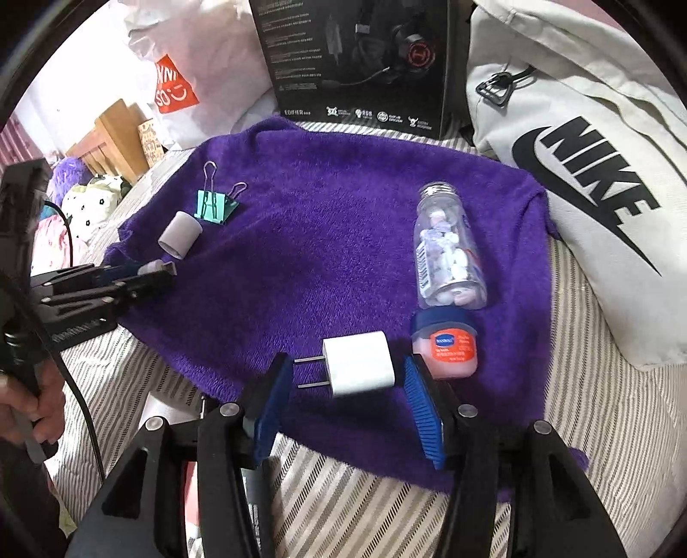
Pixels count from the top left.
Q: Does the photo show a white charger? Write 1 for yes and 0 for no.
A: 1
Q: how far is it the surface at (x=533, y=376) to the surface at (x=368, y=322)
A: 10 cm
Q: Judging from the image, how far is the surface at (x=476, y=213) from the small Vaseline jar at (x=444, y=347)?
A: 11 cm
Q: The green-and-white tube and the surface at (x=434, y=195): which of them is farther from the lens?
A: This image doesn't seem to have a green-and-white tube in it.
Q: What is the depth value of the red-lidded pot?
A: I'd need a view that shows the red-lidded pot, and this one doesn't.
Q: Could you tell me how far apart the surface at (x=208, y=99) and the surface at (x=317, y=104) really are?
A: 14 cm
